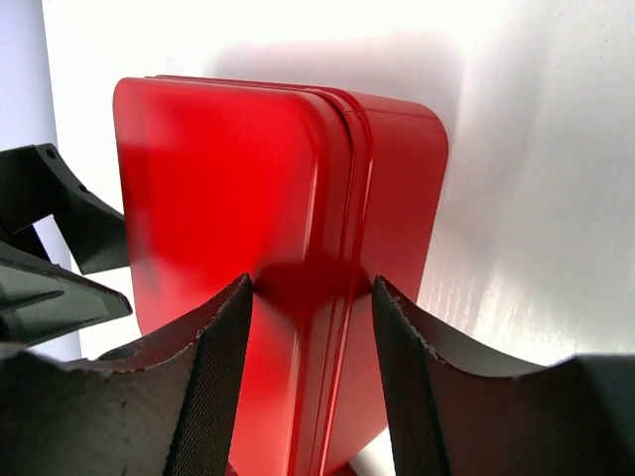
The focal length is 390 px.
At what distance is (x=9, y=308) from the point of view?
0.201 meters

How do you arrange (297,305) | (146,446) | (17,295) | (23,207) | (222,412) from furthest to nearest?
(23,207), (17,295), (297,305), (222,412), (146,446)

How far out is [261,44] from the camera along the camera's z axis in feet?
0.777

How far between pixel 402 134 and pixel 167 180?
116mm

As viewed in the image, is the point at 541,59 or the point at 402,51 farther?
the point at 402,51

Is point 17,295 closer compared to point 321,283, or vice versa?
point 321,283

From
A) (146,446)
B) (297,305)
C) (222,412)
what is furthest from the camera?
(297,305)

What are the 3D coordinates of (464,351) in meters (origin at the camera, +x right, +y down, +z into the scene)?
(0.030, 0.023, 0.078)

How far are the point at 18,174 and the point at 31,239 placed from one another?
0.150 ft

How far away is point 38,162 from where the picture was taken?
26.6 centimetres

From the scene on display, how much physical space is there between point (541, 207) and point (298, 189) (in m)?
0.091

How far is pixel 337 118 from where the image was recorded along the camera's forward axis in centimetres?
11.8

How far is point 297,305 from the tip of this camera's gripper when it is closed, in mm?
21

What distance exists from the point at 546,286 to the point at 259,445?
0.440 ft

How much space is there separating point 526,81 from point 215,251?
0.448 ft

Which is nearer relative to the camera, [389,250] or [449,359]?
[449,359]

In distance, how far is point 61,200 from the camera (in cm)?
27.5

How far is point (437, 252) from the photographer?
174mm

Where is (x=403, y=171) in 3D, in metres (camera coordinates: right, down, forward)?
(0.030, -0.024, 0.139)

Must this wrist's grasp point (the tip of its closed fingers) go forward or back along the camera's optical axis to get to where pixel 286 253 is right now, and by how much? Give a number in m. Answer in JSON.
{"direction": "back", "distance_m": 0.021}

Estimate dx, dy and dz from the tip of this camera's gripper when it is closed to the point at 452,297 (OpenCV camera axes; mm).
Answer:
(62, 9, 23)

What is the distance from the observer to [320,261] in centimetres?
12.3

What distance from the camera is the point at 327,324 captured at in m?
0.135

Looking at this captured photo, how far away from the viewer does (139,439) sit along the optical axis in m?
0.062

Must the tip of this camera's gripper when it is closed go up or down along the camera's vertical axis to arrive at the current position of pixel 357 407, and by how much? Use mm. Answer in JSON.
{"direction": "down", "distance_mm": 57}

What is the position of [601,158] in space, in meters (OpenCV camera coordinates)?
(0.093, -0.026, 0.127)

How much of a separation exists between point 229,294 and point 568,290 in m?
0.120
